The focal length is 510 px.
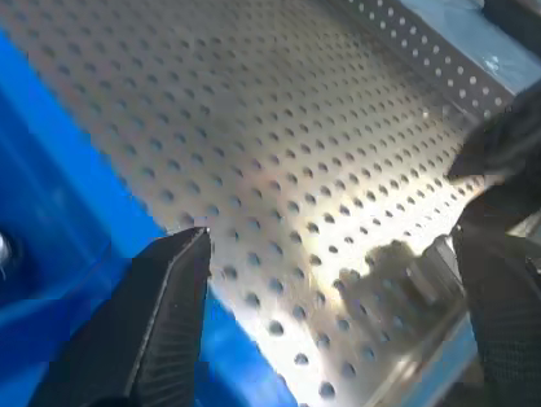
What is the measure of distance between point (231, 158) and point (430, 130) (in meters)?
0.205

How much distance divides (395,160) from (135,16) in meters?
0.190

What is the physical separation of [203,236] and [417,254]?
19.7 centimetres

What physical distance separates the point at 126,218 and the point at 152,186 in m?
0.091

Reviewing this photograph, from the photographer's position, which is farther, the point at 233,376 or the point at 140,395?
the point at 233,376

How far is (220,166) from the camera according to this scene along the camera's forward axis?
25.1 cm

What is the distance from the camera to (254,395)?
11.5cm

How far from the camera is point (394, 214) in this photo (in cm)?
29.2

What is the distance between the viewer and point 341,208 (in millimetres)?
274

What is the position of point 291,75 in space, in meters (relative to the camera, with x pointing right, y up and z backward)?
(0.015, 0.089, -0.353)

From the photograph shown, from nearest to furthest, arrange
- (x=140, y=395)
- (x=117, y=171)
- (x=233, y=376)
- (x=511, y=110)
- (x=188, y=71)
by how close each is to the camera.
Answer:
1. (x=140, y=395)
2. (x=233, y=376)
3. (x=117, y=171)
4. (x=511, y=110)
5. (x=188, y=71)

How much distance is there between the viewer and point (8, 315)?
0.120 m

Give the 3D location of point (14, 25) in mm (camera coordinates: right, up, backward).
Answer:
(-129, 90, -254)

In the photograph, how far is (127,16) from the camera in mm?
310

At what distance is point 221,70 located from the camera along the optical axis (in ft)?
1.036

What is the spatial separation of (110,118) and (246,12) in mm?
197

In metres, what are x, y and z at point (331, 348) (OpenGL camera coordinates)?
(0.025, -0.059, -0.207)

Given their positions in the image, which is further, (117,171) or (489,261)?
(117,171)

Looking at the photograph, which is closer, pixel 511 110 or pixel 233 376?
pixel 233 376

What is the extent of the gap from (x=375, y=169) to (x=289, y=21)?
172 mm

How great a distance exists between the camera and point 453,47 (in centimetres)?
45.5

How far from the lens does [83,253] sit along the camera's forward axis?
0.441ft

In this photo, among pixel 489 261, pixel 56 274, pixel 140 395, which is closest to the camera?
pixel 140 395
